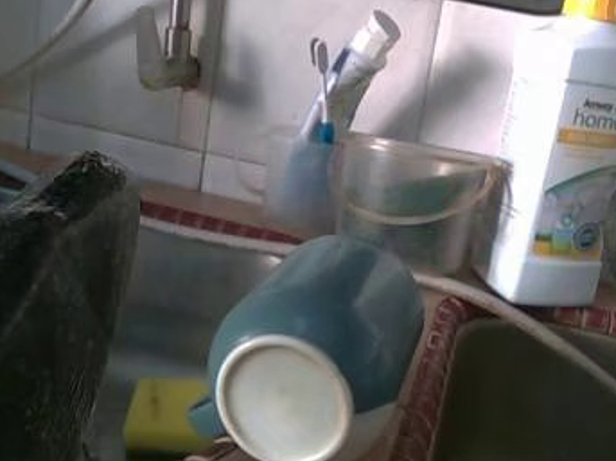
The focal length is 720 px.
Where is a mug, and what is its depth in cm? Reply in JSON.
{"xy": [309, 359], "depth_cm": 27.1}
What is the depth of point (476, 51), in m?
0.585
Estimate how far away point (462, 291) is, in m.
0.506
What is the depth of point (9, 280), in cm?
6.3
